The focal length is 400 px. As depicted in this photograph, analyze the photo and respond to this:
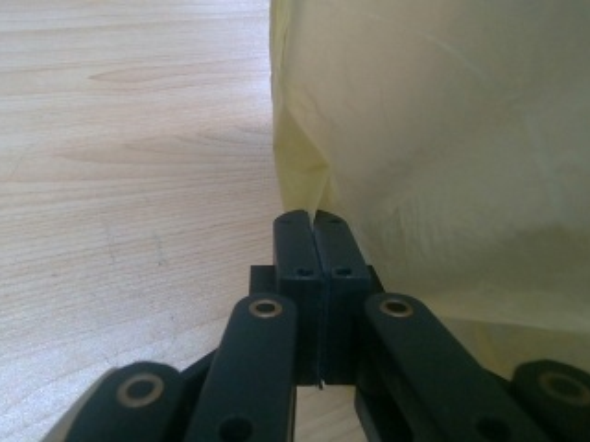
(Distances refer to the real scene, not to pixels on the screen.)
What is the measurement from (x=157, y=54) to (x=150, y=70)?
0.055 feet

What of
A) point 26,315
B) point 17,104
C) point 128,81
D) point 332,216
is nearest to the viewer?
point 332,216

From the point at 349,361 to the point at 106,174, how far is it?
16.1 cm

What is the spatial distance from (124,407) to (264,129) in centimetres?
20.2

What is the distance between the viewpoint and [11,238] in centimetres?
16.5

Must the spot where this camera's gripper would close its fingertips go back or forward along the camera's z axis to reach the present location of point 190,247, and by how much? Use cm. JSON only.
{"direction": "forward", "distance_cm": 7.2}

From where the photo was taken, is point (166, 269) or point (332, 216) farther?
point (166, 269)

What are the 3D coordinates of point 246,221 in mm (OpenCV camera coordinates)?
(-25, 0, 202)

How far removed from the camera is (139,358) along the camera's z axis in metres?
0.156

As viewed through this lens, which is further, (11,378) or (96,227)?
(96,227)

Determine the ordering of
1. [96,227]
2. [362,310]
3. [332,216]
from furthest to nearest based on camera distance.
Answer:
[96,227] > [332,216] > [362,310]

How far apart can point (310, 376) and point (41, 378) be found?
117 millimetres

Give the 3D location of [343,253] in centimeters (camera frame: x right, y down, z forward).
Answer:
(1.1, 0.7, 9.3)

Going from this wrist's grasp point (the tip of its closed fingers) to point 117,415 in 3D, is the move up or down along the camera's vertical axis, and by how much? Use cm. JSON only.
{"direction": "down", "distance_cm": 1.8}

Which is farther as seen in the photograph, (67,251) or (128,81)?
(128,81)

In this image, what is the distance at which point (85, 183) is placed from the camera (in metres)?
0.188

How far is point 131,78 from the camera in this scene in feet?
0.759

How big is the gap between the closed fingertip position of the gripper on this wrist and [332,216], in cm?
2.0

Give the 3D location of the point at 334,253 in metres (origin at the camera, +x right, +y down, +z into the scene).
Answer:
(0.009, 0.007, 0.092)

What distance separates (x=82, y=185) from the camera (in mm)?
187

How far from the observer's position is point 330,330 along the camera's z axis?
0.084 meters

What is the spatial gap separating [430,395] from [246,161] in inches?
7.15

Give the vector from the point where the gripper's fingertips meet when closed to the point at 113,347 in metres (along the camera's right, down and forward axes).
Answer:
(-0.074, 0.043, 0.041)

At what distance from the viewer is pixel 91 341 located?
0.153 m

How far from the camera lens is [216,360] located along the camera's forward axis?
61 millimetres

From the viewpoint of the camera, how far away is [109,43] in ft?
0.792

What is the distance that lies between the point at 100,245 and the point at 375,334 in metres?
0.145
